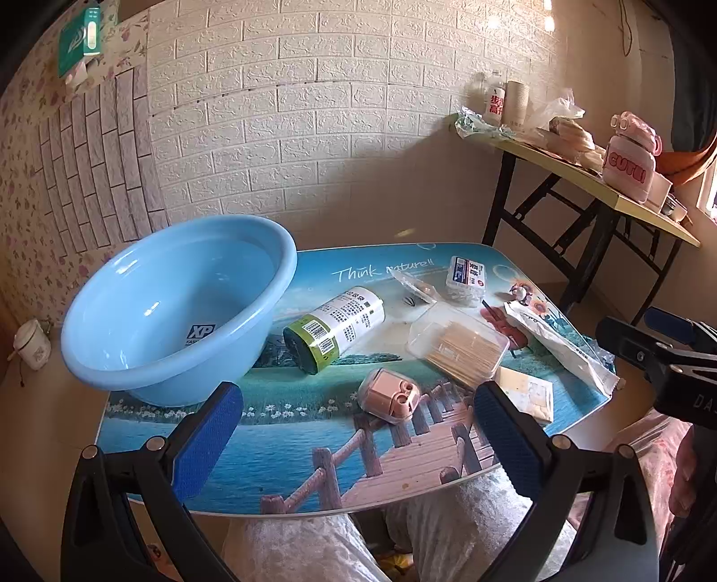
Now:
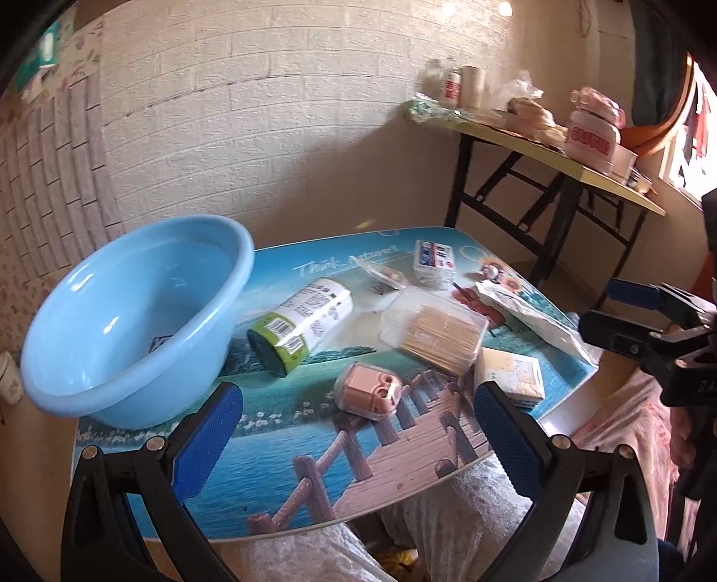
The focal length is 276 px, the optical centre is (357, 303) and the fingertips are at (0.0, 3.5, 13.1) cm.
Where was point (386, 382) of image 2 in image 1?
[406, 389]
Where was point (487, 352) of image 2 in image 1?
[504, 371]
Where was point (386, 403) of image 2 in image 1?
[404, 408]
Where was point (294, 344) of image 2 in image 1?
[327, 345]
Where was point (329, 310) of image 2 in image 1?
[362, 317]
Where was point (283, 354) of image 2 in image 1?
[316, 354]
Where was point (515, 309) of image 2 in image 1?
[538, 332]
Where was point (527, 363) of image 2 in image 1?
[541, 386]
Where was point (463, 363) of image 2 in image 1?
[480, 380]
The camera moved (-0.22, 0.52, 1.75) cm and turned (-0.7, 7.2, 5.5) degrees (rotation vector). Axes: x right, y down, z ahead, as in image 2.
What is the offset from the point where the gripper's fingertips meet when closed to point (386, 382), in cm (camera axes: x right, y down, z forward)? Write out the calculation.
Match in image 1: (406, 389)
Lens distortion: small
Without the rotation = (406, 389) rotated by (0.7, -7.2, -5.5) degrees = (378, 381)
Disparity in x = 378 − 386 = -8 px, too small to triangulate
Depth ≈ 19.0 cm
Right of the camera ≈ 2.0 cm
Down from the camera ≈ 5.6 cm
From the fingertips = (right, down, depth) − fingertips = (2.0, 5.6, 19.0) − (0.0, 3.5, 13.1) = (2.0, 2.1, 5.9) cm
Would the fingertips close on that exact spot? no
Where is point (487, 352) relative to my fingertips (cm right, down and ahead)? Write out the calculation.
Match in image 1: (504, 371)
Lens distortion: too large to triangulate
Depth ≈ 21.9 cm
Right of the camera ≈ 11.3 cm
Down from the camera ≈ 4.3 cm
From the fingertips = (right, down, depth) − fingertips = (11.3, 4.3, 21.9) − (0.0, 3.5, 13.1) = (11.3, 0.8, 8.8) cm
Would the fingertips close on that exact spot? no
